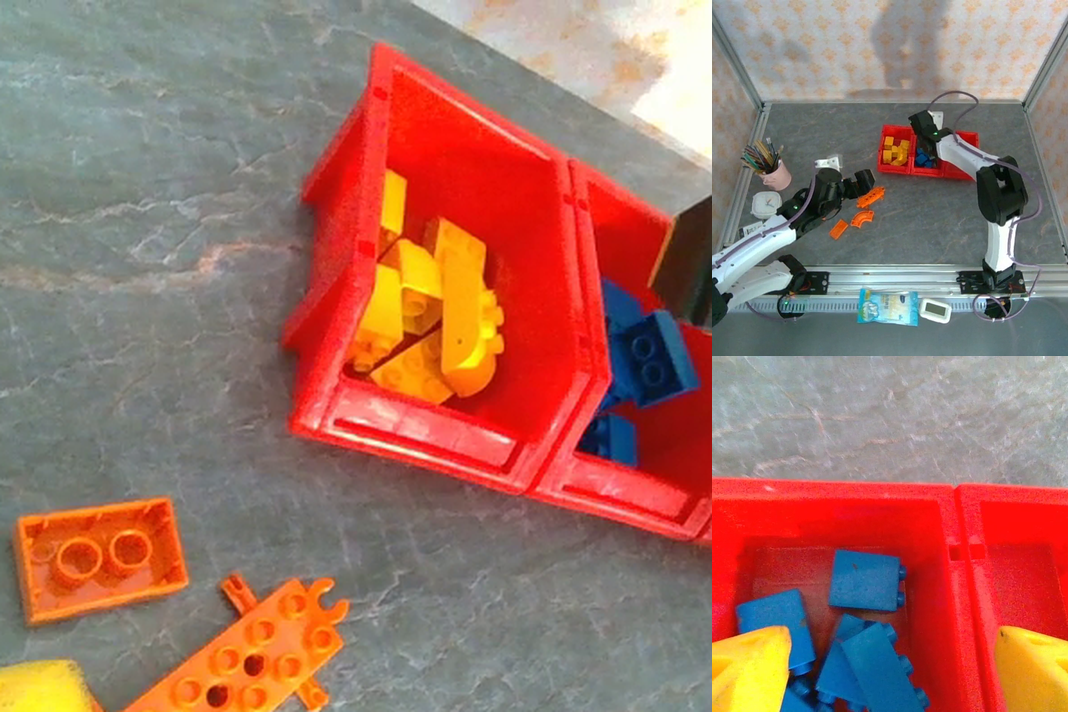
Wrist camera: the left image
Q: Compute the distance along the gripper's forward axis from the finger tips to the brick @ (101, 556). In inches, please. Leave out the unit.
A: 4.6
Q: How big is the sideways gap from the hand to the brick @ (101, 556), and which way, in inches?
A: left: 4.2
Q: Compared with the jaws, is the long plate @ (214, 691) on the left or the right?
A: left
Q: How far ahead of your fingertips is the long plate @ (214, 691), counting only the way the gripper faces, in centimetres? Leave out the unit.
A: 10.6
